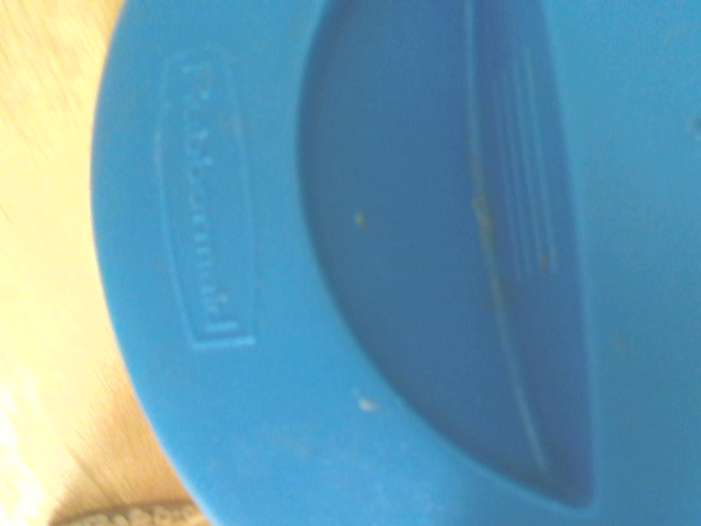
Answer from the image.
Where along the depth axis is the spot at (2, 269), counting from the camera?
Answer: The range from the camera to the spot at (2, 269) is 339 millimetres.
What's the camera depth reading for the spot at (81, 461)?
Answer: The spot at (81, 461) lies at roughly 426 millimetres from the camera.
The spot at (34, 467) further away than the spot at (22, 148)?
Answer: Yes.
What distance is the spot at (48, 353) from the camera at?
Answer: Looking through the camera, the spot at (48, 353) is about 376 millimetres away.
Calculate the distance from the spot at (22, 148) to the spot at (2, 269).
Answer: The spot at (22, 148) and the spot at (2, 269) are 69 millimetres apart.
The spot at (2, 266): less than 200 millimetres from camera?
Answer: No.
What is the depth value of the spot at (16, 151)?
Answer: Relative to the camera, the spot at (16, 151) sits at a depth of 308 millimetres.
